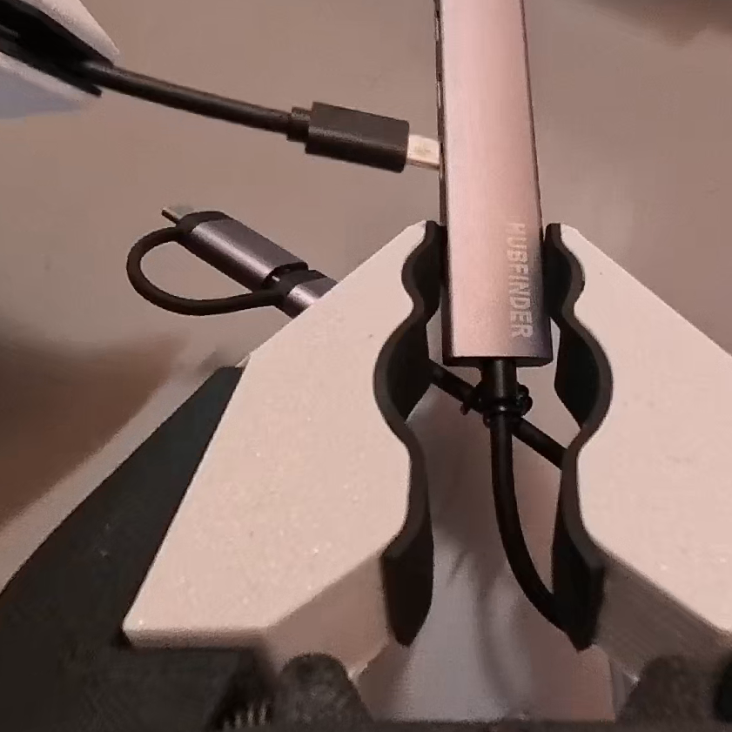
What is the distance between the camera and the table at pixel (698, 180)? 228 millimetres
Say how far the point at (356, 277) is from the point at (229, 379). 28 millimetres
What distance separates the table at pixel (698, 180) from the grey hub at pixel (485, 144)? 127 millimetres
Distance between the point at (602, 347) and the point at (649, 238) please 145 millimetres
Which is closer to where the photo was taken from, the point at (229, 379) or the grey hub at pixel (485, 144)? The point at (229, 379)
